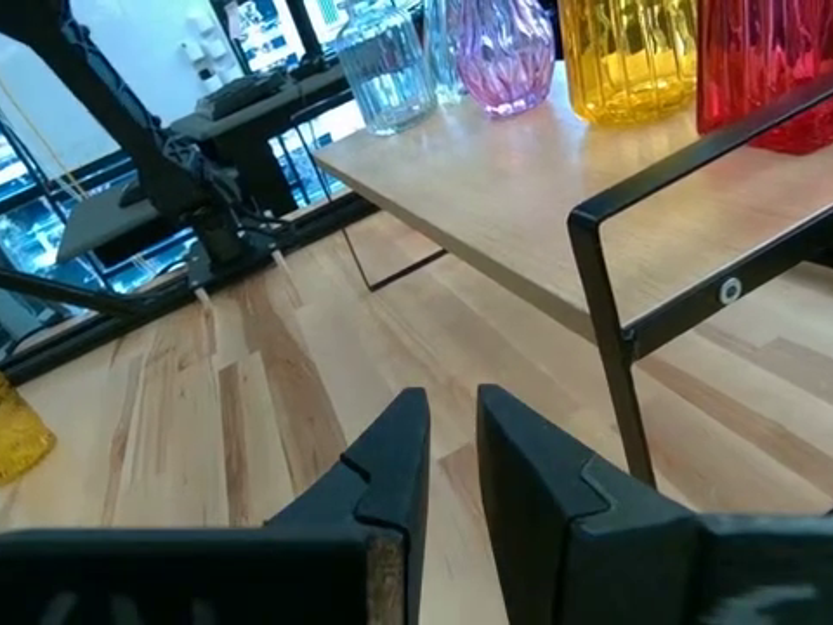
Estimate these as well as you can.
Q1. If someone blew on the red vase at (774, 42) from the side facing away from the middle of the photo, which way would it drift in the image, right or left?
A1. left

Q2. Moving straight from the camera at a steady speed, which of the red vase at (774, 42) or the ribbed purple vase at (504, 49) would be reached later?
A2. the ribbed purple vase

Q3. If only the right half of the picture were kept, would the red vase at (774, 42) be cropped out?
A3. no

